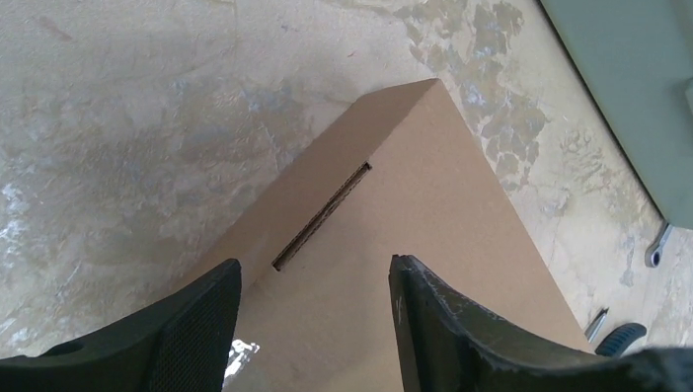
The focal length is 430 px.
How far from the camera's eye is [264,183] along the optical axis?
223mm

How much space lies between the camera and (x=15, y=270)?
0.547 ft

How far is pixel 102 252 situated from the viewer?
18.3cm

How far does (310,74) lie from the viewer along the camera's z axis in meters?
0.235

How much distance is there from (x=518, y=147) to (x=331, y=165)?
0.206 metres

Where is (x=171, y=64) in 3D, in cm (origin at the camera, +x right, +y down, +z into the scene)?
(-8.1, -6.1, 19.5)

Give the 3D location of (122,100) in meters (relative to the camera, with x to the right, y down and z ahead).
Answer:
(-0.098, -0.042, 0.185)

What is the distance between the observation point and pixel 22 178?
6.55 inches

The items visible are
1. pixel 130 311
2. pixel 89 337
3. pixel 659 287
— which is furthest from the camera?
pixel 659 287

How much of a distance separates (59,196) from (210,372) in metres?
0.117

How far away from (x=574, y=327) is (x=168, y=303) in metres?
0.267

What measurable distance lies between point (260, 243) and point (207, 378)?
2.94 inches

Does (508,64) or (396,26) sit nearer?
(396,26)

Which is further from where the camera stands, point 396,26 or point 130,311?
point 396,26

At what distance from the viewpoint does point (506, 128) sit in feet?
1.088

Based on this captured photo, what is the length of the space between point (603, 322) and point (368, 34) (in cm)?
37.3

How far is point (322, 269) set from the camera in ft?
0.562

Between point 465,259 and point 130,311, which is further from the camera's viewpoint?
point 465,259

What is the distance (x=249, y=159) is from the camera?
0.716ft

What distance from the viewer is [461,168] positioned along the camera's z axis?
211 mm

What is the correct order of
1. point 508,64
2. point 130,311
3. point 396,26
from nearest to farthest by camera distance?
point 130,311
point 396,26
point 508,64

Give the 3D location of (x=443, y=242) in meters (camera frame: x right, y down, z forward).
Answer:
(0.047, 0.023, 0.207)

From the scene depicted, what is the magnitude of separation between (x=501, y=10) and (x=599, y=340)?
13.39 inches
